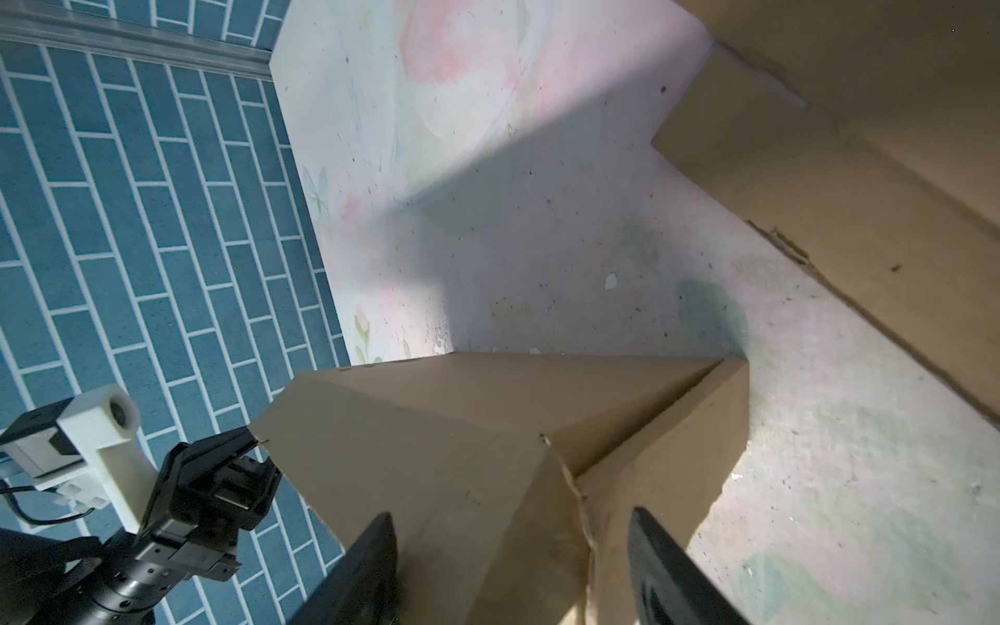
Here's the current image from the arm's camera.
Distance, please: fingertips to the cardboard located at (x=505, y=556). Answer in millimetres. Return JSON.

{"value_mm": 13}

